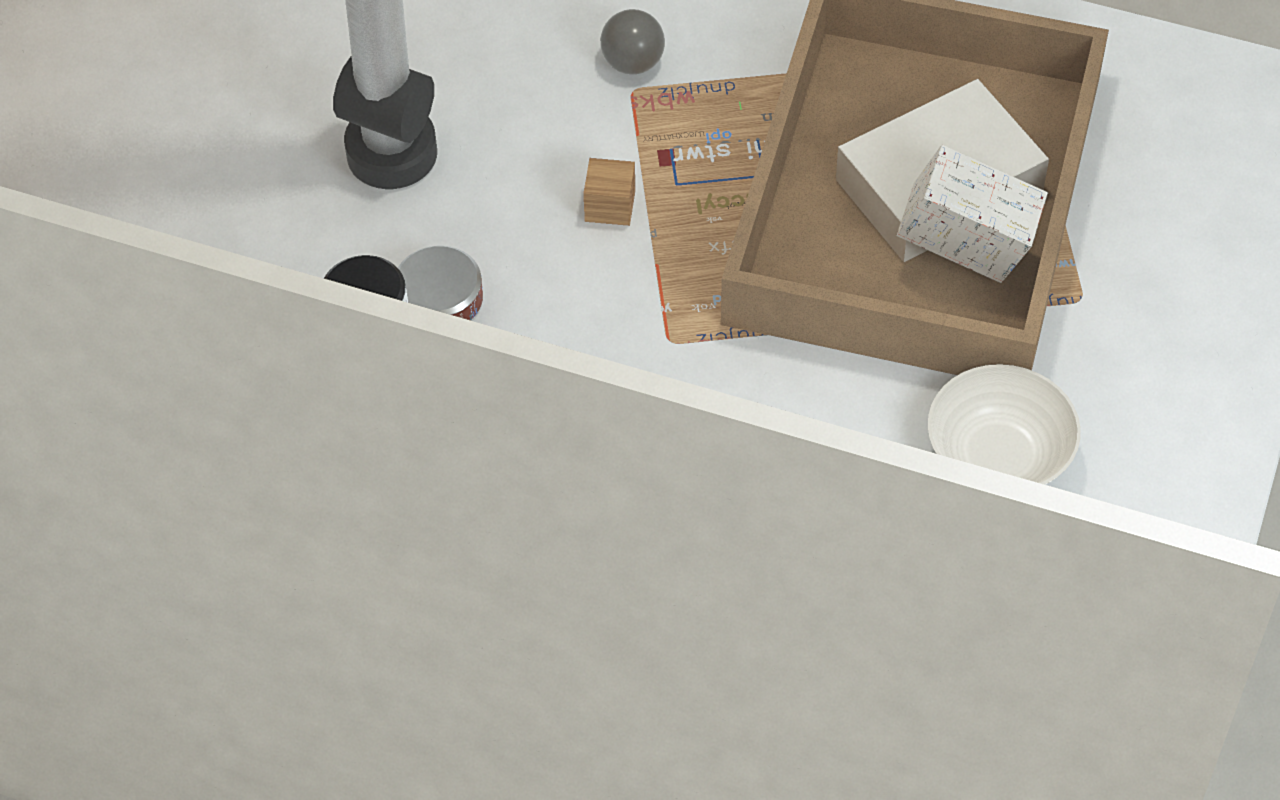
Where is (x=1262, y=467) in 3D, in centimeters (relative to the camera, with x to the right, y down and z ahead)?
(57.8, 6.3, 249.3)

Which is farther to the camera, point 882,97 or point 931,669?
point 882,97

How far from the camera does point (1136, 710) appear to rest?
7.146 ft

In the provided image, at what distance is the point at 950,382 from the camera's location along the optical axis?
2498 millimetres

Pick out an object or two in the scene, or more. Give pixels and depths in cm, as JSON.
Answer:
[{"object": "cube", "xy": [609, 191], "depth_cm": 262.8}, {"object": "can", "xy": [443, 281], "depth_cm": 258.2}]

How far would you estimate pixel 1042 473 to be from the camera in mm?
2477

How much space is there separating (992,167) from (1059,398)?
0.233 meters

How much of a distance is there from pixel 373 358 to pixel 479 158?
605mm

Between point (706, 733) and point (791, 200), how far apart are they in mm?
548

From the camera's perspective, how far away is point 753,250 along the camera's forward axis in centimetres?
260.5

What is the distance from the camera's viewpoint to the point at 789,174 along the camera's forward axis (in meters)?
2.690

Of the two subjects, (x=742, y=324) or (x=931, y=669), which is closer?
(x=931, y=669)

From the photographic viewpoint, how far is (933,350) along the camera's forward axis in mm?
2532

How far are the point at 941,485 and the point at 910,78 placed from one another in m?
0.847

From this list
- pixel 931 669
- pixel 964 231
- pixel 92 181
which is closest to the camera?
pixel 931 669

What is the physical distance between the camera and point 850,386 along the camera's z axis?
2550mm

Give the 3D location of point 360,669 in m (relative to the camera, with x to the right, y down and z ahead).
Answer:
(-0.274, 0.265, 2.634)

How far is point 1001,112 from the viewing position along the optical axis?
2.662 meters
